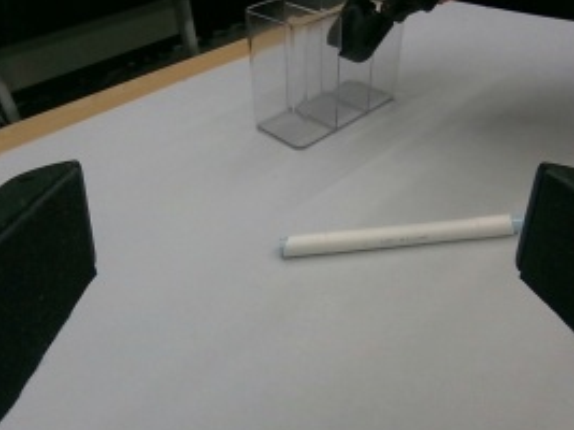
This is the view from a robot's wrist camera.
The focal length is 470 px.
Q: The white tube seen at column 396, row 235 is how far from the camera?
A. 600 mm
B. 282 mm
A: B.
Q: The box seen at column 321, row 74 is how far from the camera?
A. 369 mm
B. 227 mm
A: A.
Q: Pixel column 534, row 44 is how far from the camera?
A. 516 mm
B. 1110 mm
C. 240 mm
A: A.
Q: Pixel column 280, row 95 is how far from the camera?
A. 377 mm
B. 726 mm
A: A.
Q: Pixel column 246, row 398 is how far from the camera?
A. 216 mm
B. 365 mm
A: A.
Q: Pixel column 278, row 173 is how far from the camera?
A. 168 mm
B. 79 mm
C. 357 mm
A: C.
